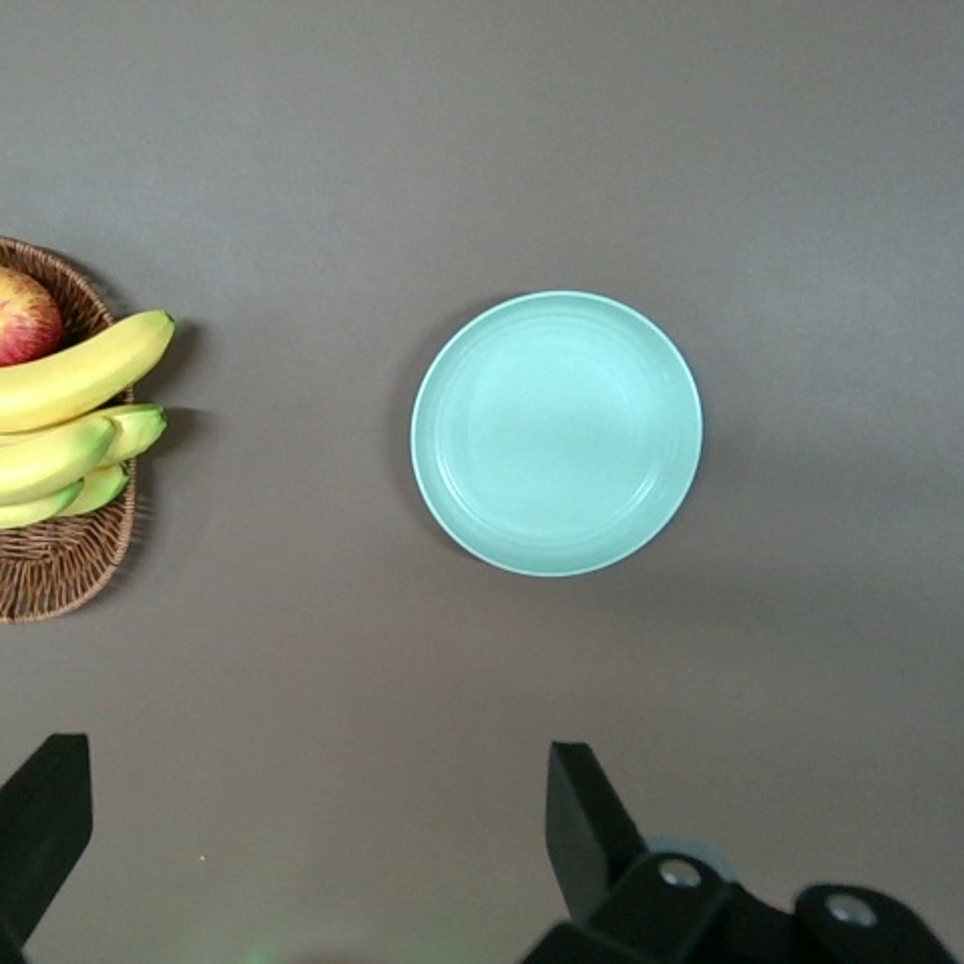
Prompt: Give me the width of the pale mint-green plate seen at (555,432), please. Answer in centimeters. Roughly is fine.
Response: Around 20 centimeters

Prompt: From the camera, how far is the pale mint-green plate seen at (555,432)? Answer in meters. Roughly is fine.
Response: Around 0.56 meters

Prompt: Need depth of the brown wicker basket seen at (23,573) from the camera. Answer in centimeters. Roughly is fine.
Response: Around 59 centimeters

